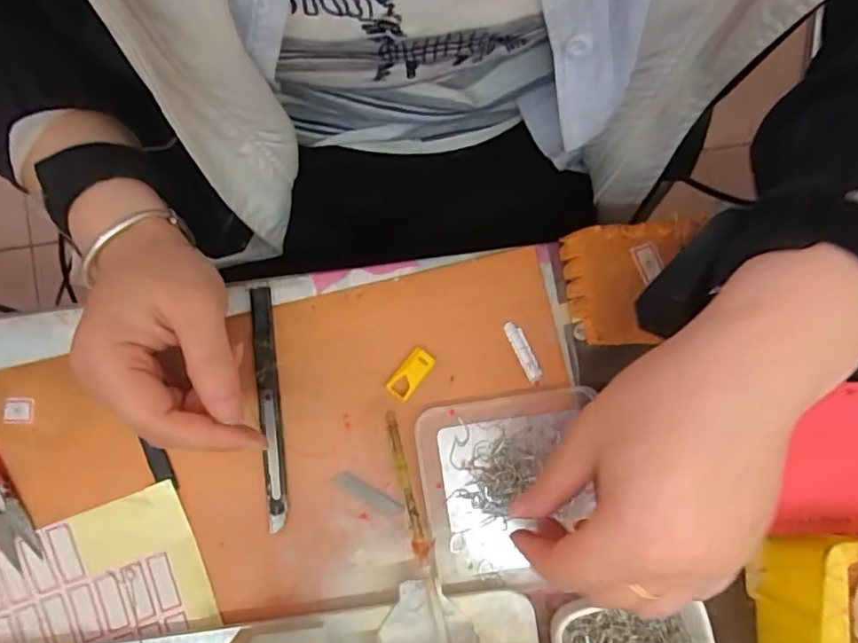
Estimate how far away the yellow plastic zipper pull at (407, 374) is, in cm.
32.6
